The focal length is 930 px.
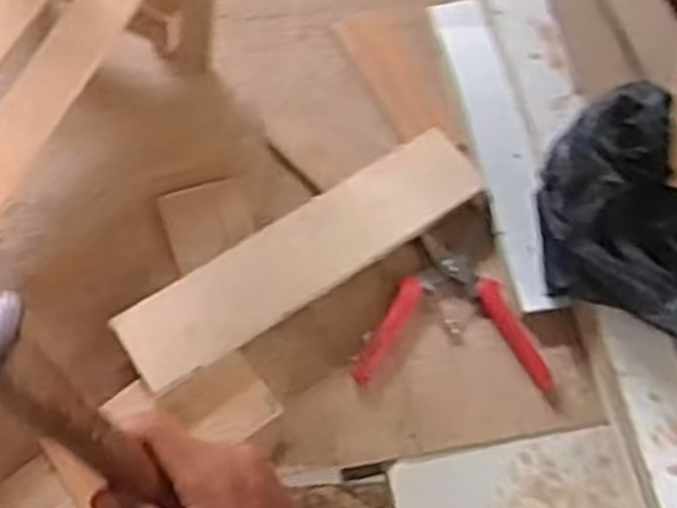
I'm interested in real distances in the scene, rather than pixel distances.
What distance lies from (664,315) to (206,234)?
355 millimetres

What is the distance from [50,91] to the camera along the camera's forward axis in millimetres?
708

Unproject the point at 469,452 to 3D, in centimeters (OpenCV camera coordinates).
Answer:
(9.8, 15.4, 77.2)

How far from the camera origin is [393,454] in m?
0.765

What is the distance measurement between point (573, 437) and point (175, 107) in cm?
43.2

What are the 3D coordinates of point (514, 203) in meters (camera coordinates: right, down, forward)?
(0.142, -0.044, 0.815)

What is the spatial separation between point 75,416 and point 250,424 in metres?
0.315

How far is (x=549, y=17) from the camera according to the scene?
0.865 metres

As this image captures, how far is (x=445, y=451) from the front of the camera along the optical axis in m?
0.771

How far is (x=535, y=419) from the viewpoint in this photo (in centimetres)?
80.2

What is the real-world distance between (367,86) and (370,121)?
0.131ft

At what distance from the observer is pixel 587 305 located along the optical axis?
0.805 meters

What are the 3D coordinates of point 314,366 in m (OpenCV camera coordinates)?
(-0.023, 0.090, 0.767)

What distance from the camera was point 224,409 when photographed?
0.725 metres

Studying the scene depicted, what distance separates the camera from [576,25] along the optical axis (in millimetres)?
912

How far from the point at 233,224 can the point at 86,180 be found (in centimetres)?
13.3

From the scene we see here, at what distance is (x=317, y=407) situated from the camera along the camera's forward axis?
758 mm

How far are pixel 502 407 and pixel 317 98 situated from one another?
307mm
